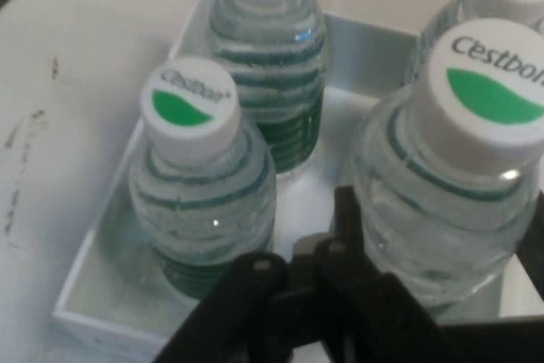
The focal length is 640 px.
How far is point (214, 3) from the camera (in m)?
0.274
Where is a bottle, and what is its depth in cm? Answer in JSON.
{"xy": [202, 177], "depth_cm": 22.7}
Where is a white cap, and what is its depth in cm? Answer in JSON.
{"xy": [190, 110], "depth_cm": 20.8}
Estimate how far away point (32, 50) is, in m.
0.437
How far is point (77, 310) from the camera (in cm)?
29.7
